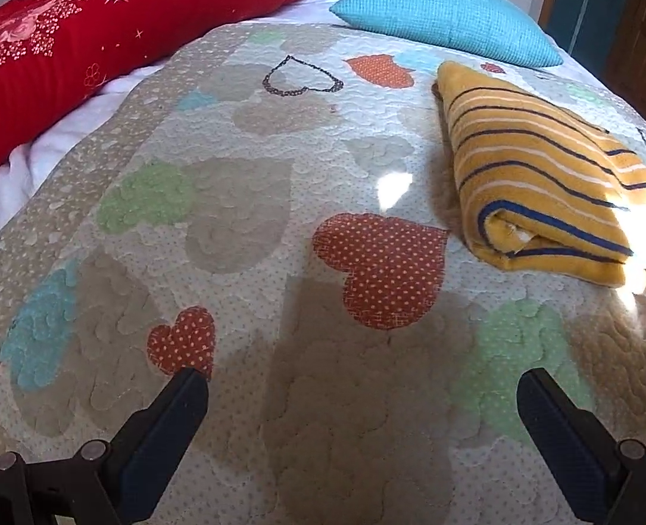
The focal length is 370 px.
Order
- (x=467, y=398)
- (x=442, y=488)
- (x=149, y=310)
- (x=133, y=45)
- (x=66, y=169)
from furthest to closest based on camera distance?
(x=133, y=45) → (x=66, y=169) → (x=149, y=310) → (x=467, y=398) → (x=442, y=488)

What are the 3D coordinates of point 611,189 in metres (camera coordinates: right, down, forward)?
(0.222, -0.058, 0.216)

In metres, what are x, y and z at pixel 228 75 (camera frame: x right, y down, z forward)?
(-0.130, -0.244, 0.428)

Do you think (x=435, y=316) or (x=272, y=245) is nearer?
(x=435, y=316)

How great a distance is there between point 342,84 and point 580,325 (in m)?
0.381

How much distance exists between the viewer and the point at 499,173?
0.199 m

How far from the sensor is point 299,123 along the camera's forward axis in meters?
0.345

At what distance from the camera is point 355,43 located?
0.507 metres

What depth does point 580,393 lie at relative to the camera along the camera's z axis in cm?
15.9

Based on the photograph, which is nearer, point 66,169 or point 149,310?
point 149,310

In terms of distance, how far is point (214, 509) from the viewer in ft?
0.418

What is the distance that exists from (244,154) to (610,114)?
56.7 centimetres

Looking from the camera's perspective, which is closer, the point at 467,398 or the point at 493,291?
the point at 467,398

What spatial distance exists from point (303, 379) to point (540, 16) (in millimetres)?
3094

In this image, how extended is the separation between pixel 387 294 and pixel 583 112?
1.570 ft

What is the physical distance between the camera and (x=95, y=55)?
367 mm

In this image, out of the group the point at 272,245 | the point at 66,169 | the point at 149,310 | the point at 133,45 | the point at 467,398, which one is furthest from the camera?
the point at 133,45

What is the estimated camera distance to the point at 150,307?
19.6cm

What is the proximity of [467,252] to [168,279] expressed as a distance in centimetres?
19.3

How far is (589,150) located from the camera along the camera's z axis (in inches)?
9.25

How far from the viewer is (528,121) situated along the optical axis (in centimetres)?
23.7

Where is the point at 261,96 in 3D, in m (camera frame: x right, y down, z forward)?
(-0.076, -0.191, 0.392)
